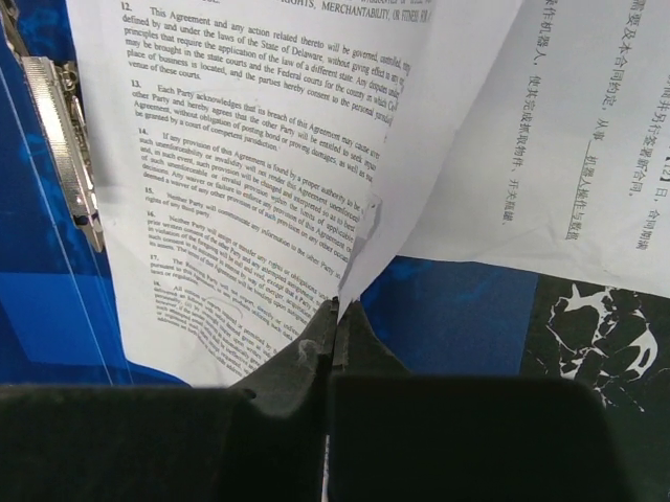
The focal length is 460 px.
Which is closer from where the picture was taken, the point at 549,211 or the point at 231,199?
the point at 549,211

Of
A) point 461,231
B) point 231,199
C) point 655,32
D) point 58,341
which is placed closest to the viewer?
point 655,32

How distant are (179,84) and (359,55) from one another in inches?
3.14

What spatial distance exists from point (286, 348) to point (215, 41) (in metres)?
0.139

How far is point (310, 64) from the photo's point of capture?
0.174 metres

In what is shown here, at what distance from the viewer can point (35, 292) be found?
294 mm

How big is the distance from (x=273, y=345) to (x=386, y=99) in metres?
0.137

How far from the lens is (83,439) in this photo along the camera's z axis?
31 mm

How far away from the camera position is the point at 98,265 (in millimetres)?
267

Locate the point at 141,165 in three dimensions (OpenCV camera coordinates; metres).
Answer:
(-0.090, -0.040, 0.219)

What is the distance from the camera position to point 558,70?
0.153 meters

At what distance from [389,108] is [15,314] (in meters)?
0.287

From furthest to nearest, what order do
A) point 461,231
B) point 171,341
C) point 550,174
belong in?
point 171,341 > point 461,231 > point 550,174

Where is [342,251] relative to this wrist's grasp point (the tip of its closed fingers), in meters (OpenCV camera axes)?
(0.002, -0.019, 0.052)

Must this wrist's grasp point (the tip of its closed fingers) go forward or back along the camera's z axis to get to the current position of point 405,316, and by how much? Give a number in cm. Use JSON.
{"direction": "forward", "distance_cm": 7.4}

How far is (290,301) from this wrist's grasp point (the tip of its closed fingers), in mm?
78

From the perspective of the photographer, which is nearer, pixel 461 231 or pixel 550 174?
pixel 550 174

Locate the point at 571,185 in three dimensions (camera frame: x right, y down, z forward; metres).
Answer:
(0.091, -0.025, 0.169)

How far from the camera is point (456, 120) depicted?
16.8 cm

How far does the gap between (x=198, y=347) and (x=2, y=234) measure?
0.443ft

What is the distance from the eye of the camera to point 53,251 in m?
0.272

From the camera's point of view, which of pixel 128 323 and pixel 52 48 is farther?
pixel 128 323

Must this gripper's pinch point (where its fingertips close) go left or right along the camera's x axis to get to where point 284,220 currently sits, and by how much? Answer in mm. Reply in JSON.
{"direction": "left", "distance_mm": 24}

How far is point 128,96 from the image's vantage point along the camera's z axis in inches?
8.10

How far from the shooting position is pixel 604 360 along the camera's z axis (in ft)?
0.666

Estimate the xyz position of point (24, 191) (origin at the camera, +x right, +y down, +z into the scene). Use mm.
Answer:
(-168, -32, 256)

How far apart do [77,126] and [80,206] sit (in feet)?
0.130
